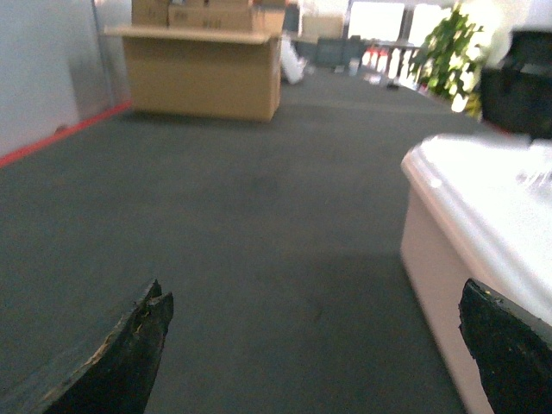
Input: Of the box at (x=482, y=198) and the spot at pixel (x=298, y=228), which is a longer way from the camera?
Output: I'd go with the spot at pixel (x=298, y=228).
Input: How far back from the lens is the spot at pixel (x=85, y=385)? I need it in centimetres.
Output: I'd estimate 6.4 cm.
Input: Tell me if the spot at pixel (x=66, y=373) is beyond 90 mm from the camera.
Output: No
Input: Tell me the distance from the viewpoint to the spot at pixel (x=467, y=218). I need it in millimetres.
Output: The depth is 266 mm.
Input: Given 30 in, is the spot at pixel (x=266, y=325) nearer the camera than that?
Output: Yes
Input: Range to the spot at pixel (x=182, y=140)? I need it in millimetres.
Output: About 896 mm from the camera.
